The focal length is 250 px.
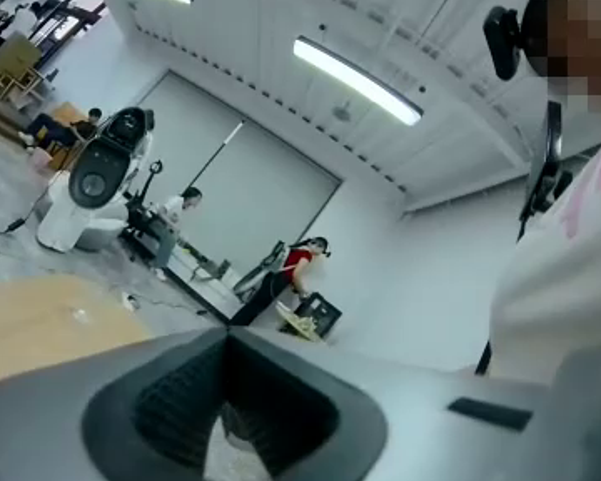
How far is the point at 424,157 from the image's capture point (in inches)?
111.22

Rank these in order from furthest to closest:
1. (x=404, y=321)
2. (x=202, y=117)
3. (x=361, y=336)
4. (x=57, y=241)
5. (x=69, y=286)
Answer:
(x=202, y=117), (x=361, y=336), (x=404, y=321), (x=57, y=241), (x=69, y=286)

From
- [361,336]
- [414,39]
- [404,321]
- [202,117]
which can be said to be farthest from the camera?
[202,117]

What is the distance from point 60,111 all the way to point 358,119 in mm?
4924

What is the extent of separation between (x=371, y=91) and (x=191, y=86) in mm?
3448

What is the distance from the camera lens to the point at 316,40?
2.059 meters

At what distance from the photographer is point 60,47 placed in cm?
283.4

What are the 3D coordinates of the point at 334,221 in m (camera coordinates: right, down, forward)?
(0.491, -0.269, 3.652)

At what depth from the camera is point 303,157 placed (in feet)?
12.511

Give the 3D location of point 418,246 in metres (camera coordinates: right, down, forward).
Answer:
(1.463, 0.092, 3.147)

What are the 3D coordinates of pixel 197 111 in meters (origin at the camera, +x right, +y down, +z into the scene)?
(-1.662, -2.210, 3.616)

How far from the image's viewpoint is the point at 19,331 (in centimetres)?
29.2

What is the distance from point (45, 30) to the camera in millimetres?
2382

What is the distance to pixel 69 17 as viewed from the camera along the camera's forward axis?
8.467 ft

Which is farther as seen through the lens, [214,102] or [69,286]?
[214,102]

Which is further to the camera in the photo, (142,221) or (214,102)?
(214,102)

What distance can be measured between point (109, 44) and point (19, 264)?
5.260 meters

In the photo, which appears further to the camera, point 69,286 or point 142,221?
point 142,221

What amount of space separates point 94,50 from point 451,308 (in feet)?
22.974

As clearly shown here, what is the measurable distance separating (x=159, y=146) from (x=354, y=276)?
11.978ft

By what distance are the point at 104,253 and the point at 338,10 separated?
308.6cm

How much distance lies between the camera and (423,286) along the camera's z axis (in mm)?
2564

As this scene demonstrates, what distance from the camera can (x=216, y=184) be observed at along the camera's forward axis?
3.547m
